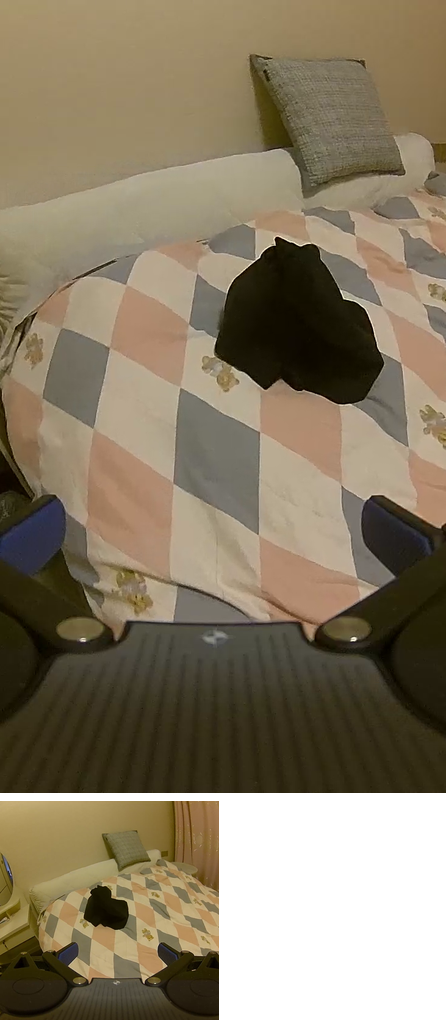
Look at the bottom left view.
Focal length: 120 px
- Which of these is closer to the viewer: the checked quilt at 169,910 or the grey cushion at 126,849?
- the checked quilt
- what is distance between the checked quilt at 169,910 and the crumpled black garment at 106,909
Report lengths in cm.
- approx. 43.0 cm
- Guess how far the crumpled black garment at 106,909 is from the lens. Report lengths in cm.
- approx. 64.7 cm
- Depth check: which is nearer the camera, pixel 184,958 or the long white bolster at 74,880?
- pixel 184,958
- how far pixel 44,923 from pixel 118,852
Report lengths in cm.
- approx. 91.2 cm
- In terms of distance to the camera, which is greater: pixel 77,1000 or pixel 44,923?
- pixel 44,923
